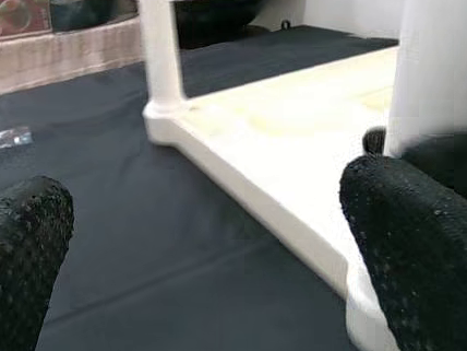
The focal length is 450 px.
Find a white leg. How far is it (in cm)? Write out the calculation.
Location: (158, 34)
Edge pixels: (139, 16), (172, 13)
Span in pixels = √((172 − 139)² + (16 − 13)²) = 33 px
Physical span ≈ 3.4 cm
Distance from the camera = focal length × physical span ÷ span in pixels = 450 × 3.4 ÷ 33 = 46.4 cm
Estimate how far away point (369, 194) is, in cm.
8.7
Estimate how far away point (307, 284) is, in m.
0.275
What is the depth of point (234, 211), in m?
0.354
